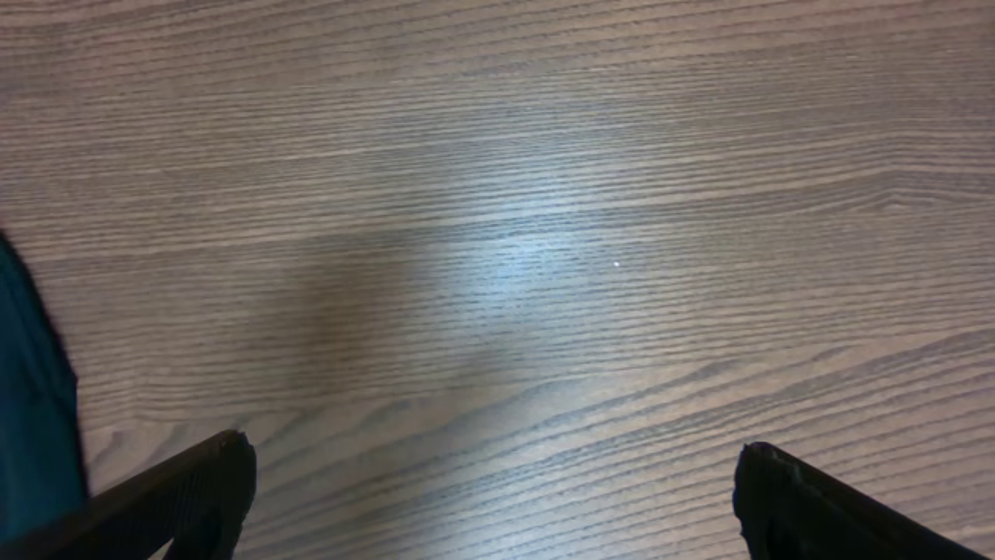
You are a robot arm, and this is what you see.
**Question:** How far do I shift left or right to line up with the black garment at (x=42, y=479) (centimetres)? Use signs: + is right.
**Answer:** -22.7

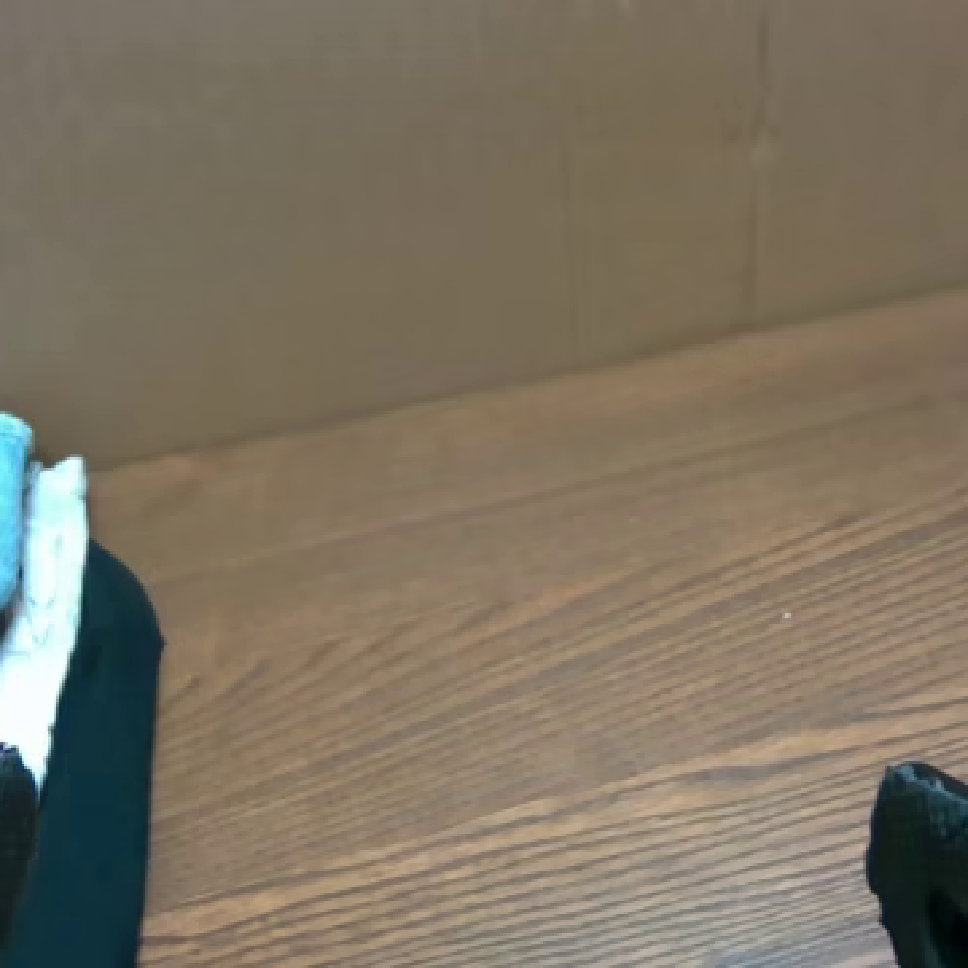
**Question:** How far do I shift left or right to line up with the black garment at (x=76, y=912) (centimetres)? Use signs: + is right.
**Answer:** -12.7

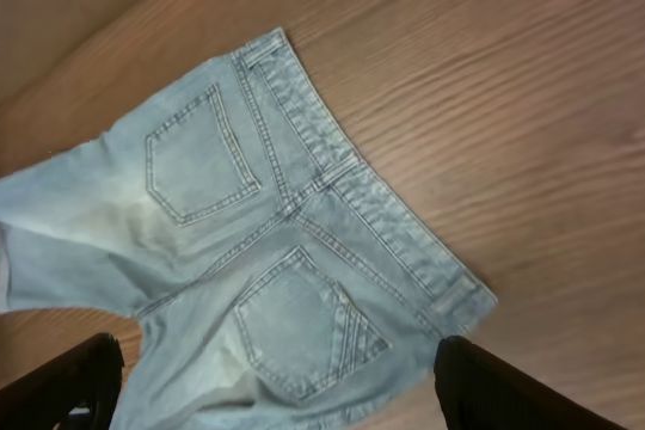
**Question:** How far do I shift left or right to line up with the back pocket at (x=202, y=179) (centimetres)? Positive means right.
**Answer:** -8.8

